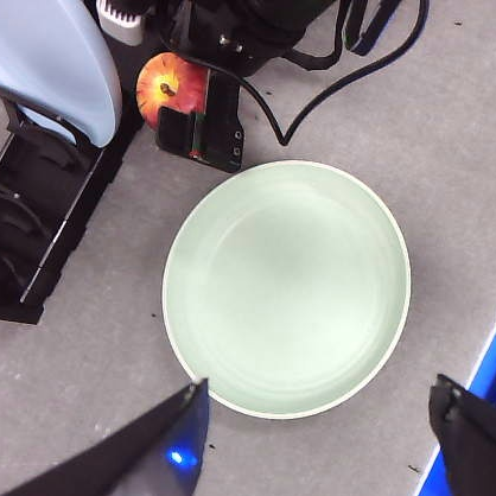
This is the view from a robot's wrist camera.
**If you push the apple sideways from its left side, as seen from the camera, does it move away from the gripper or toward the gripper?**
toward the gripper

**Seen from the wrist camera, if a straight sideways move brings the gripper against the apple, which side of the apple, right or left, gets touched?**
right

